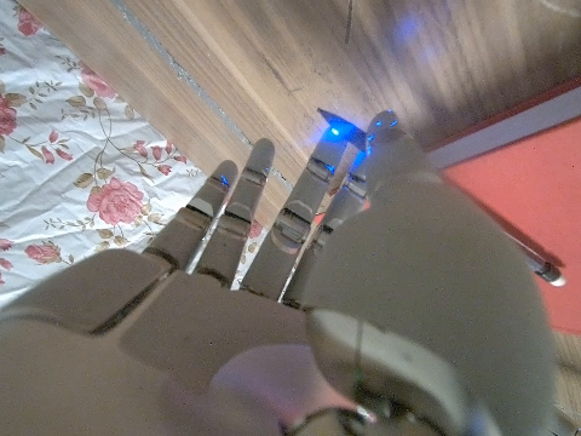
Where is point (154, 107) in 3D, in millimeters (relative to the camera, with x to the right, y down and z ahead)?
(-209, -156, 407)

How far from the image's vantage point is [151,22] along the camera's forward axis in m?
0.239

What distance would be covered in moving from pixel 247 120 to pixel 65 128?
0.352 metres

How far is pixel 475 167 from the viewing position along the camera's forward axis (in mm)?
130

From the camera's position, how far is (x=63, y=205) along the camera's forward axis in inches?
16.80

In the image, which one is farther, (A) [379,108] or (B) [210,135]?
(B) [210,135]

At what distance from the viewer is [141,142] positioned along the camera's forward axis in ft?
1.611

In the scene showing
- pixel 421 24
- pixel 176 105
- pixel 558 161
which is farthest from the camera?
pixel 176 105

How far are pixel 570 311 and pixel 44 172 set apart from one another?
630 mm

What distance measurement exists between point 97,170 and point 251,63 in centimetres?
38.9

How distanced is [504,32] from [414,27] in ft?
0.114

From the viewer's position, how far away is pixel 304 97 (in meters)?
0.210

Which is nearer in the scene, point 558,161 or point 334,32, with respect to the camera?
point 558,161

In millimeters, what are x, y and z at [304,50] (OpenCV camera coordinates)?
(8, -98, 175)

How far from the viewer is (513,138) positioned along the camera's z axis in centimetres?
11.4

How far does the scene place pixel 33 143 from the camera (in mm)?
403

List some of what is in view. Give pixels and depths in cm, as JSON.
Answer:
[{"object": "pencil", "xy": [539, 263], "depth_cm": 15.1}, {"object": "red notebook", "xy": [562, 230], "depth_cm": 13.1}]

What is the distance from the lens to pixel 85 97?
440 mm
